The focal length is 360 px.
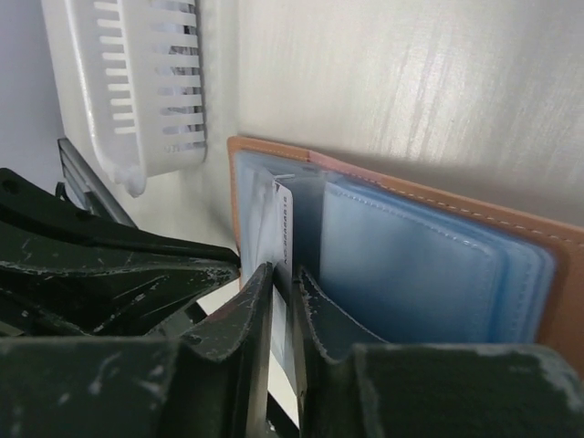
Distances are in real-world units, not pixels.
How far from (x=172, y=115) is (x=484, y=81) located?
0.146 m

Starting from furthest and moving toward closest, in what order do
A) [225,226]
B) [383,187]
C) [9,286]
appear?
1. [225,226]
2. [9,286]
3. [383,187]

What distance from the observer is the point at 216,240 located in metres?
0.224

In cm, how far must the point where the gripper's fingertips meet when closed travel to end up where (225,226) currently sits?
7.3

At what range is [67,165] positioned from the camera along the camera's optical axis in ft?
2.017

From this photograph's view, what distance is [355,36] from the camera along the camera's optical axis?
0.113 metres

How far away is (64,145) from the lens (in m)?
0.612

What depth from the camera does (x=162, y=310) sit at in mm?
197

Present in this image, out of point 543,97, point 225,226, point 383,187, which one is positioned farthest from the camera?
point 225,226

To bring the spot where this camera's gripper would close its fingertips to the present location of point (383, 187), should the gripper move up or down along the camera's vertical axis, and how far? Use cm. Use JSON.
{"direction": "up", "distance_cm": 3.1}

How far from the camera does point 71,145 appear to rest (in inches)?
23.42

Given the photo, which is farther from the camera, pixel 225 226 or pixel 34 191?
pixel 225 226

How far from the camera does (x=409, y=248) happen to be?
0.094m

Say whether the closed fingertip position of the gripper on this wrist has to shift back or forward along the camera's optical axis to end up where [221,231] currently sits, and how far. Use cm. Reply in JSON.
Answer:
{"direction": "forward", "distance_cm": 6.7}

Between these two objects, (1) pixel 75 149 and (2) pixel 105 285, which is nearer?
(2) pixel 105 285

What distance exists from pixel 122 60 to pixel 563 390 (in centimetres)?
28.0

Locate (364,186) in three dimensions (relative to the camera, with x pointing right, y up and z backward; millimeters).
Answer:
(22, 11, -109)

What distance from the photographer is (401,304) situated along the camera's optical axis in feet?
0.327

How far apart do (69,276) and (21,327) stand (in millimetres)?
31

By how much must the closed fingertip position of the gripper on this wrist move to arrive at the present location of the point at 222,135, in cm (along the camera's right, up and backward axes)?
(-3.4, 6.6, -4.2)

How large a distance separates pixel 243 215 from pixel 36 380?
5.44 inches

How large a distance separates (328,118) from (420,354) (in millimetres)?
109

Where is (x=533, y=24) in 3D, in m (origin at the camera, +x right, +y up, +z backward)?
(0.053, 0.043, -0.077)

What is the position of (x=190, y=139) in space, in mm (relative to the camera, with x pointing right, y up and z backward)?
(-55, 45, -195)

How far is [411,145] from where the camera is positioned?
10.6cm

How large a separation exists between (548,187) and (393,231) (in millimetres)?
37

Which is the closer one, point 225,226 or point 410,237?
point 410,237
